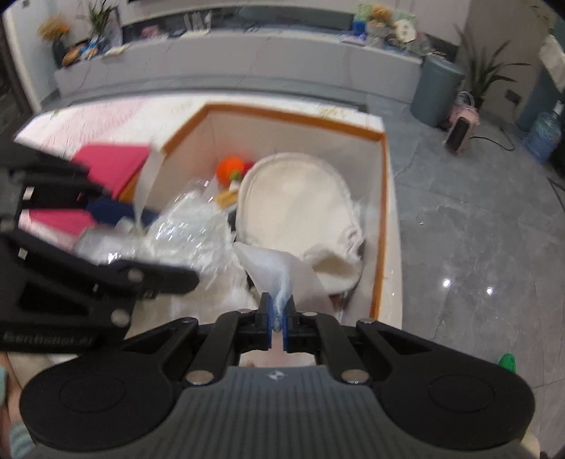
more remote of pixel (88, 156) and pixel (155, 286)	pixel (88, 156)
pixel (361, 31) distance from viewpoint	1.21m
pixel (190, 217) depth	0.17m
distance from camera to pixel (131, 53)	1.35m
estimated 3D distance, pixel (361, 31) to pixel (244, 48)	0.73m
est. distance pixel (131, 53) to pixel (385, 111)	1.78m
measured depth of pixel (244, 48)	1.30m
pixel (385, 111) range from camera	1.27m
